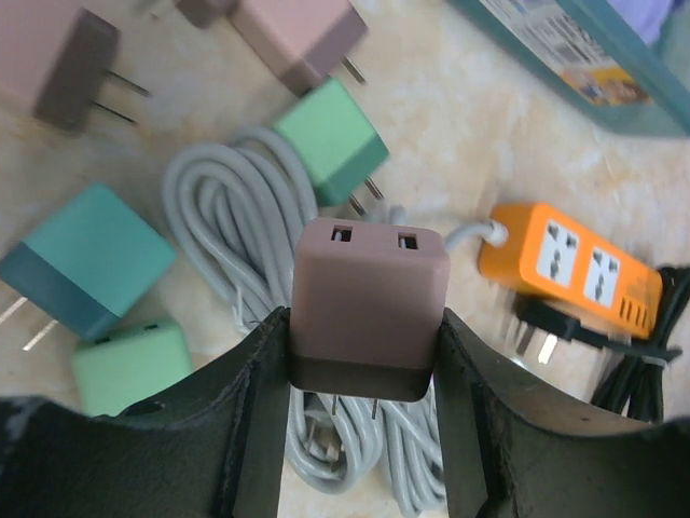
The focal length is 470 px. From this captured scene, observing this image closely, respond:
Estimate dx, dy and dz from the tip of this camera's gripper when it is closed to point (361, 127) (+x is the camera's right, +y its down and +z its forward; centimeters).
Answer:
(0.2, -7.8, 6.1)

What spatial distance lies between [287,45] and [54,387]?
0.168 m

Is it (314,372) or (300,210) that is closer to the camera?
(314,372)

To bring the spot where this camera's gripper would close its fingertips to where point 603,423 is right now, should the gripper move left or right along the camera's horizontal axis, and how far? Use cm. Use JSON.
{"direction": "right", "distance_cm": 2.7}

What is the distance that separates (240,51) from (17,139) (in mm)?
95

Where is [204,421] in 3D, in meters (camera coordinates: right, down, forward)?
(-0.019, 0.022, 0.065)

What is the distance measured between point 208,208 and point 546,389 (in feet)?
0.519

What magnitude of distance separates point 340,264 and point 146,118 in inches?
5.04

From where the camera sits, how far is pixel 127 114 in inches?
7.56

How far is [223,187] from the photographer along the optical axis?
201 millimetres

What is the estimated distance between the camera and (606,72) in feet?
0.804

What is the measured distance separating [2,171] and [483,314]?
0.255 metres

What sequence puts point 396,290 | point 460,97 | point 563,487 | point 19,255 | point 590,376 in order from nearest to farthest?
point 563,487 → point 396,290 → point 19,255 → point 460,97 → point 590,376

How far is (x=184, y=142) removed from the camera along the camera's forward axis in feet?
0.667

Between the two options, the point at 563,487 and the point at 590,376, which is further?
the point at 590,376

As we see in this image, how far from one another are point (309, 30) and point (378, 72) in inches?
2.29

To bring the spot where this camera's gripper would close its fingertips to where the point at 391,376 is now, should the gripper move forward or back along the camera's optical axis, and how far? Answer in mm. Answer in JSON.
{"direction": "back", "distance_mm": 22}

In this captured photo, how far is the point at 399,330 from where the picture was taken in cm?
12.1

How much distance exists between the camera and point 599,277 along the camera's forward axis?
0.293 meters

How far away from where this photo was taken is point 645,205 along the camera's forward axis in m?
0.367

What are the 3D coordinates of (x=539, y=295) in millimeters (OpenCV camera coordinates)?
(122, 23, 286)

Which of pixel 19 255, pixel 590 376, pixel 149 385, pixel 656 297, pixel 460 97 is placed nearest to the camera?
pixel 19 255

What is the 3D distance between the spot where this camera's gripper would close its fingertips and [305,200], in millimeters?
68

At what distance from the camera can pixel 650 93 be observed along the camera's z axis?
23.2 centimetres

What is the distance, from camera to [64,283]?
163 millimetres

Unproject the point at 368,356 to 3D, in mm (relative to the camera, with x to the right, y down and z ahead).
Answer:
(6, 26, 125)

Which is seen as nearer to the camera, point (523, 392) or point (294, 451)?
point (523, 392)
